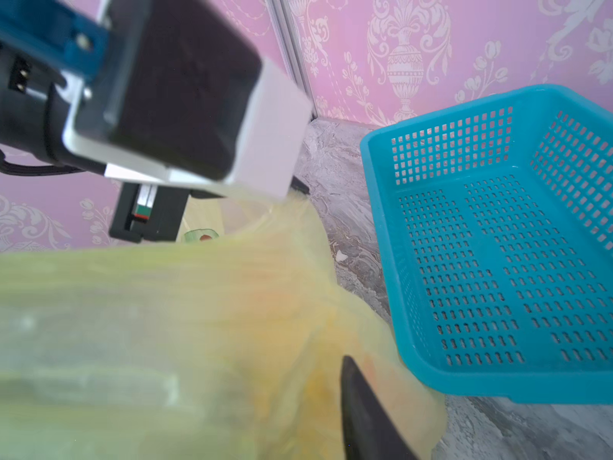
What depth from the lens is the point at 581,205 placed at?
0.32 meters

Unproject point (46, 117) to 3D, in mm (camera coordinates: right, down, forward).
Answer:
(-114, -46, 105)

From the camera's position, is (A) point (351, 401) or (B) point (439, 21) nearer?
(A) point (351, 401)

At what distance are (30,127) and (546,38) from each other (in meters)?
0.55

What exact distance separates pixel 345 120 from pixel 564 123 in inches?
18.08

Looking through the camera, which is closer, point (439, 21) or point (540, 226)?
point (540, 226)

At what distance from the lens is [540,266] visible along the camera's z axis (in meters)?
0.32

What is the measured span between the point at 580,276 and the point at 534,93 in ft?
0.76

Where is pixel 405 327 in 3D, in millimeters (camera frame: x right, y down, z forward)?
(80, 74, 216)

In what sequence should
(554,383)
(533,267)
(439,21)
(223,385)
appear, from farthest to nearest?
(439,21) > (533,267) > (554,383) > (223,385)

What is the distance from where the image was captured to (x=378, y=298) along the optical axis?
1.162 feet

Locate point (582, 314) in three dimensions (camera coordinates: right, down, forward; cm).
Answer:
(27.7, 7.9, 27.7)

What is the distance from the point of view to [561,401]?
167 millimetres

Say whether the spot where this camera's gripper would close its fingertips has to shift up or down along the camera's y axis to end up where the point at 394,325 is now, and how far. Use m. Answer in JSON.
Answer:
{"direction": "down", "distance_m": 0.027}

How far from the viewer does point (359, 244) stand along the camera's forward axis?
42.1 centimetres

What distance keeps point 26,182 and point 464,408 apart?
75.3 centimetres

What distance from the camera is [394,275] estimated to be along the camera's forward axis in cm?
25.0

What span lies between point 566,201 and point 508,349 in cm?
20.4

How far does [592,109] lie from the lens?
0.31 m

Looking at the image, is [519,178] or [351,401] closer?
[351,401]

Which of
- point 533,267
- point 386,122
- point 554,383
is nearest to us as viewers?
point 554,383

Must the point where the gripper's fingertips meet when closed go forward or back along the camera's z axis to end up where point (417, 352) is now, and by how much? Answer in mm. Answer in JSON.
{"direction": "forward", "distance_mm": 108}

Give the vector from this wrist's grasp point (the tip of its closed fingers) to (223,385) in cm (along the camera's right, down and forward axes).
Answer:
(-3.4, 2.1, 2.8)

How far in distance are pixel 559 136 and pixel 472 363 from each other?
0.970ft

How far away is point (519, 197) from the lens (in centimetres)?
38.5

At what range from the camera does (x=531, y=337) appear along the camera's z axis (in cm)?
27.7

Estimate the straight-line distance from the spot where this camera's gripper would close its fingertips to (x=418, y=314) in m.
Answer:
0.25
